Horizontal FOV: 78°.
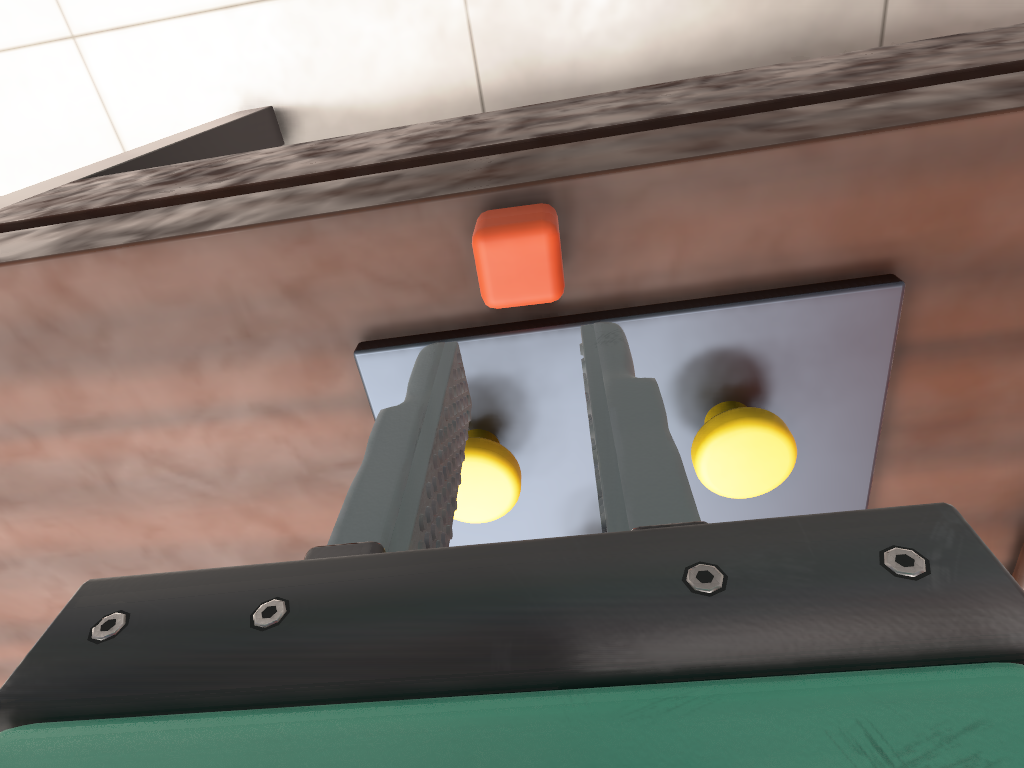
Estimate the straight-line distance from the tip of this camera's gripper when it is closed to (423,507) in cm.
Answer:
6.3

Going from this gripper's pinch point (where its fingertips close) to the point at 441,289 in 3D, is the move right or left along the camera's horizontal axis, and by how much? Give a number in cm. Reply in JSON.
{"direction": "left", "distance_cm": 2.9}

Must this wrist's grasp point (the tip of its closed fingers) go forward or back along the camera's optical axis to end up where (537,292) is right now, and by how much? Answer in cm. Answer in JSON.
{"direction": "forward", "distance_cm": 4.0}

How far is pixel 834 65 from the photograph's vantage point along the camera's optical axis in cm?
45.7

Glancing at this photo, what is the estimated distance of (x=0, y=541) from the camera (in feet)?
1.03

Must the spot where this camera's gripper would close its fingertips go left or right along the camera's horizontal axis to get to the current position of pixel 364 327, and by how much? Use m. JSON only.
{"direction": "left", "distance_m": 0.060}

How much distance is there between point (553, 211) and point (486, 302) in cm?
3.7

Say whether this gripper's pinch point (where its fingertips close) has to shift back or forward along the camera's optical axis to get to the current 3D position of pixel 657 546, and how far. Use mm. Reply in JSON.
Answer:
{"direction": "back", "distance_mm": 90}

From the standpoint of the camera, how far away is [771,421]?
0.22 metres

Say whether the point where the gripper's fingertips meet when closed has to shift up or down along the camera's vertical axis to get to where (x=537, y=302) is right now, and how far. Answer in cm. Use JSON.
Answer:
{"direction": "up", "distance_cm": 2.2}

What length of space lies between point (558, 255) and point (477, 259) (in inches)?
1.02

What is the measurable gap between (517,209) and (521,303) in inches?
1.25

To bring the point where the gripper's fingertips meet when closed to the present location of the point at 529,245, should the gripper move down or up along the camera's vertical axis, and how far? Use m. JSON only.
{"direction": "up", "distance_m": 0.038}

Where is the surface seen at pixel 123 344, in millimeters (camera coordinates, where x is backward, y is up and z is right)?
(-252, 16, -155)

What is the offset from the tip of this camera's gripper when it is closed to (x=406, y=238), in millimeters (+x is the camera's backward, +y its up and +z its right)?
(-61, 47, -41)

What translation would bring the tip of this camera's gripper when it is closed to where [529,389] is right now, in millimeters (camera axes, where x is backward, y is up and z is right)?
(-80, -7, 4)

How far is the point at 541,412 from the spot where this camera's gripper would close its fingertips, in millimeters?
88

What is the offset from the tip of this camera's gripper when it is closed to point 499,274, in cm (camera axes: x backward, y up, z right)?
(-3.7, 3.0, -0.7)

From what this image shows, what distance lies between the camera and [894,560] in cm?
6.7

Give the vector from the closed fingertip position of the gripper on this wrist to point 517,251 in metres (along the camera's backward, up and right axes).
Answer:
(-0.033, 0.037, -0.001)
